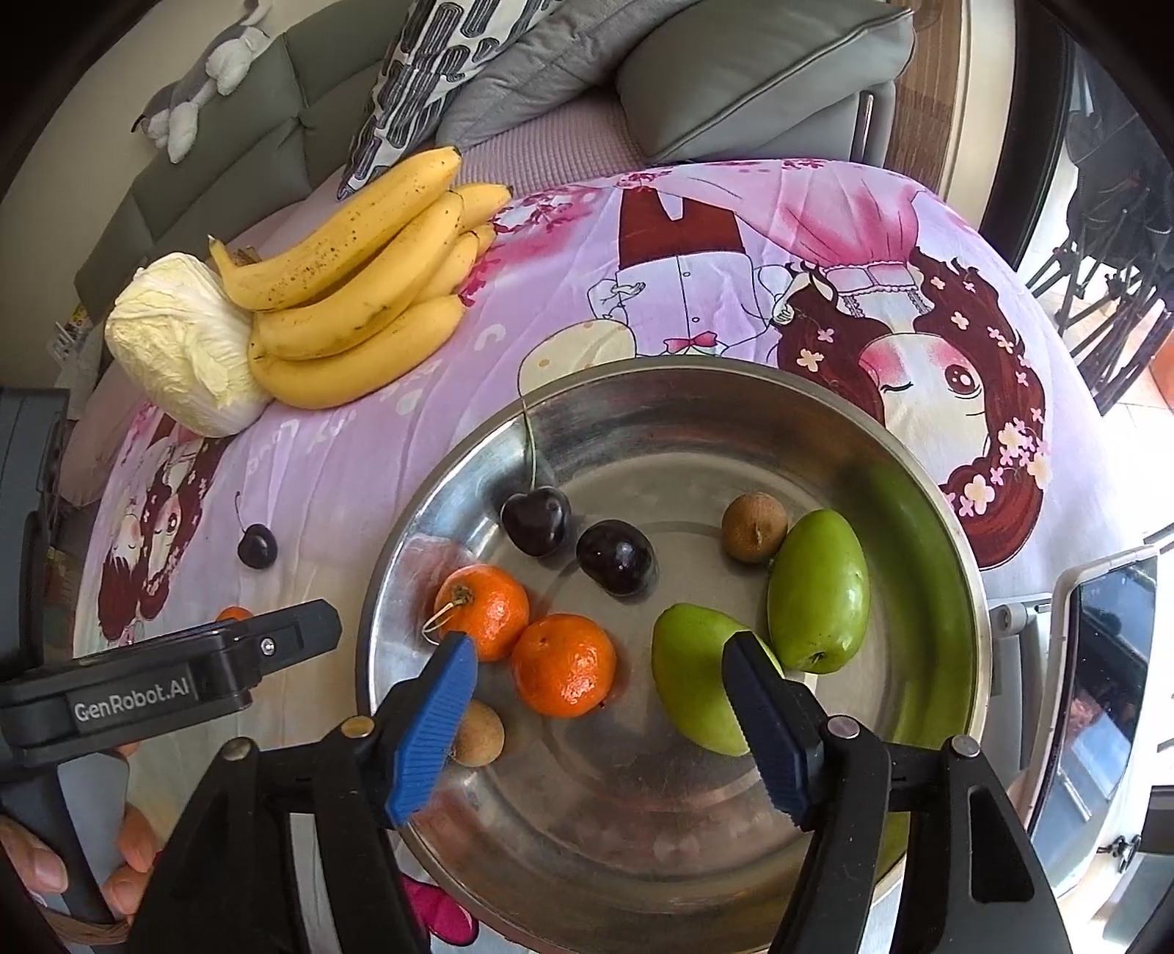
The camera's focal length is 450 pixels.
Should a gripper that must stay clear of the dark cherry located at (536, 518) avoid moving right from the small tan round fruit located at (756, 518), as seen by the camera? no
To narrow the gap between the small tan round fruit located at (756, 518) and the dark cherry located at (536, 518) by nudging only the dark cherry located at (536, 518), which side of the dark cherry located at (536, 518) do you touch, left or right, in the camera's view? left
